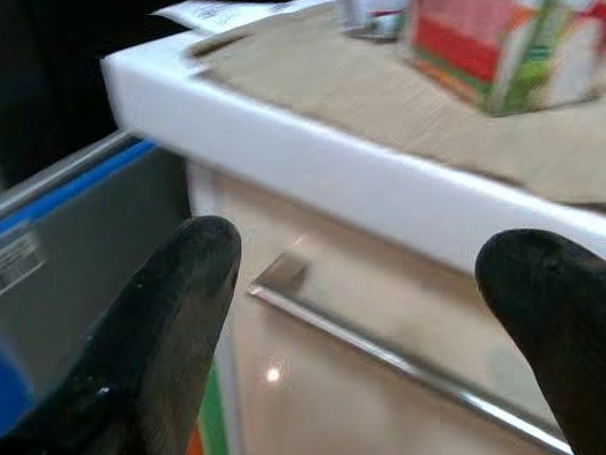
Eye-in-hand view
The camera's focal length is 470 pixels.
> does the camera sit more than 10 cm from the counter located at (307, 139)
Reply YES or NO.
YES
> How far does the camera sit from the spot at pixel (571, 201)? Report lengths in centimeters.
13.7 cm
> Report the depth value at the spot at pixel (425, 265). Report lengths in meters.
0.168 m
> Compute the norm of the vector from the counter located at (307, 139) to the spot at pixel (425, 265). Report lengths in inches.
2.5 in
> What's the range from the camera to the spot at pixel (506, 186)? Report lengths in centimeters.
14.4 cm
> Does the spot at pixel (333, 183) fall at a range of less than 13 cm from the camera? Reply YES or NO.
NO
